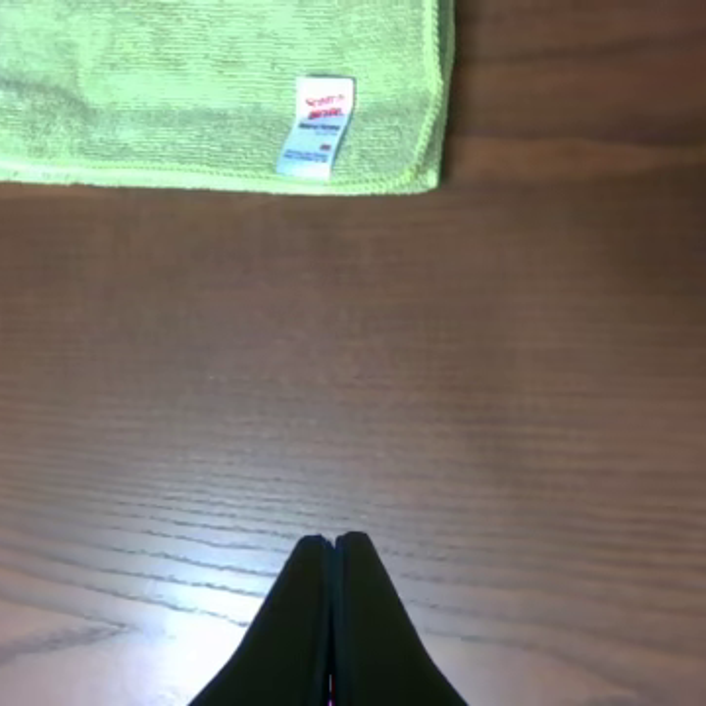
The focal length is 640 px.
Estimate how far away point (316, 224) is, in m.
0.249
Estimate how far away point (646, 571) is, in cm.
21.9
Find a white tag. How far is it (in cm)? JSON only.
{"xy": [324, 95], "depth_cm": 23.3}
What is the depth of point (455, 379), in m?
0.235
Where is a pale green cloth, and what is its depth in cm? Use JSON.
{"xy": [50, 91], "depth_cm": 25.7}
